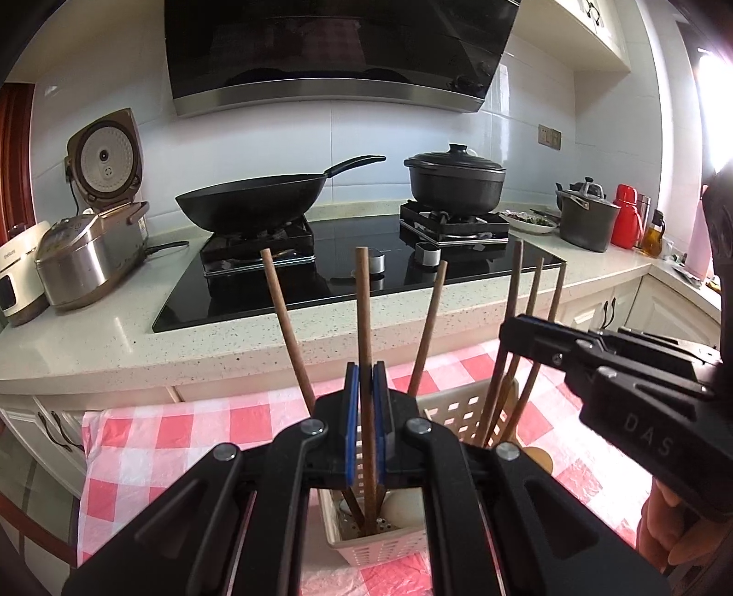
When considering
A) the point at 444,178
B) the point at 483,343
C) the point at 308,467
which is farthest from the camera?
the point at 444,178

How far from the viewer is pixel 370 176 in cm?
83.6

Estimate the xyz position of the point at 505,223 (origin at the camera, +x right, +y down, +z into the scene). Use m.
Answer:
(0.327, -0.176, 0.600)

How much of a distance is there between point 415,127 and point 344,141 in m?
0.24

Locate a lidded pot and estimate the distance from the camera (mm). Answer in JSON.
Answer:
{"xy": [455, 181], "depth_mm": 530}

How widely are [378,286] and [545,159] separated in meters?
1.15

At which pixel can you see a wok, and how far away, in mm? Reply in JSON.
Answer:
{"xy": [252, 204], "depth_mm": 410}

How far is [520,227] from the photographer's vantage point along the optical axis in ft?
2.44

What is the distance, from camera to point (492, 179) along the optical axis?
1.717 ft

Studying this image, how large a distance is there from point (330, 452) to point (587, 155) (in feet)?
5.19

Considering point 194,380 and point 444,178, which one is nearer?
point 194,380

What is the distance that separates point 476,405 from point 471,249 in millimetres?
447

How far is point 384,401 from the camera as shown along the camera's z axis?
0.306 ft

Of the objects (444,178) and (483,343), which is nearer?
(483,343)

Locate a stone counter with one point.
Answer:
[114,340]

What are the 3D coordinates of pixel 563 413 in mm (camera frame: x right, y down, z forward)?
(272, 158, 300)

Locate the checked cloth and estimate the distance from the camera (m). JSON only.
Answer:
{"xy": [151, 441], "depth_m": 0.258}

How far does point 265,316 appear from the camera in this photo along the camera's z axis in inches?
14.06

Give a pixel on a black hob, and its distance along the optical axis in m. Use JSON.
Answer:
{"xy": [392, 274], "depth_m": 0.459}

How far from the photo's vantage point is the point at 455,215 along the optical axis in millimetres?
595

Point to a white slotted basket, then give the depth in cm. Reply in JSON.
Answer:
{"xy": [453, 407], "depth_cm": 18.7}

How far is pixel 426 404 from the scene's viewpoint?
0.18 metres

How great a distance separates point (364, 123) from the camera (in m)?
0.74
